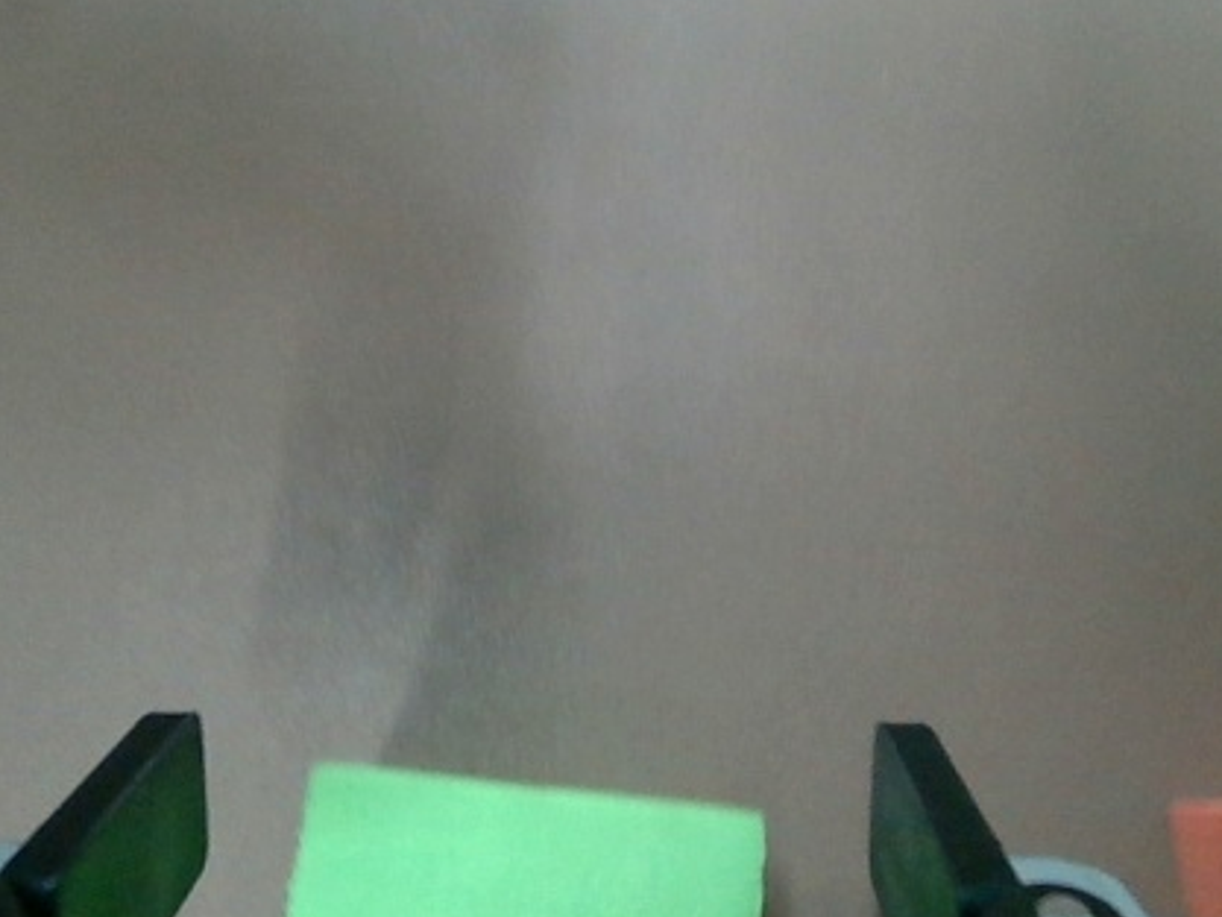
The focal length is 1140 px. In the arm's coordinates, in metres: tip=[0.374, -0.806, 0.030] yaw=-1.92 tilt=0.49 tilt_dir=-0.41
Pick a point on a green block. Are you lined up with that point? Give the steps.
Green block: at (464, 909)
Where the gripper would land: (541, 781)
Gap right in the picture ≈ -0.009 m
Gap up in the picture ≈ -0.016 m
Picture right, in the arm's axes = (cos(yaw), sin(yaw)) = (cos(-1.92), sin(-1.92)) = (-0.342, -0.940)
Picture up, in the arm's axes = (-sin(yaw), cos(yaw)) = (0.940, -0.342)
Move = gap right × picture right + gap up × picture up = -0.009 × (-0.342, -0.940) + (-0.016) × (0.940, -0.342) = (-0.012, 0.014) m
Goal = tip + move = (0.374, -0.806) + (-0.012, 0.014) = (0.362, -0.792) m
Distance to move = √((-0.012)² + 0.014²) = 0.018 m
Lined up (within 0.02 m)? 0.018 < 0.02, so yes
